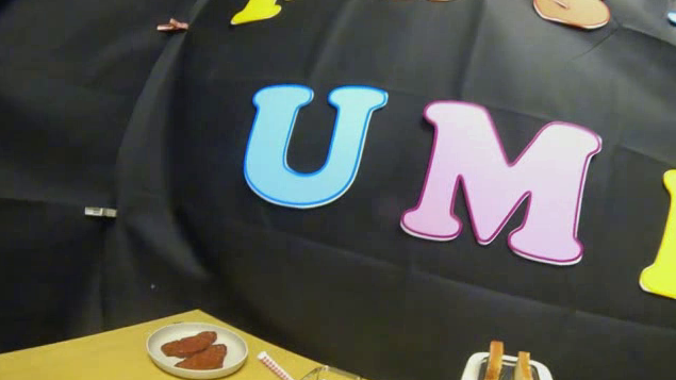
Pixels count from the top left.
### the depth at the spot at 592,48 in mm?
535mm

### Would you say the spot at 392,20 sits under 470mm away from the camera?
No

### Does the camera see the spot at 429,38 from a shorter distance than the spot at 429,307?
No

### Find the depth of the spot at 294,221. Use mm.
716mm

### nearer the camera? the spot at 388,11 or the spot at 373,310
The spot at 373,310

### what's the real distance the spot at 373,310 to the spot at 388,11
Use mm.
772mm

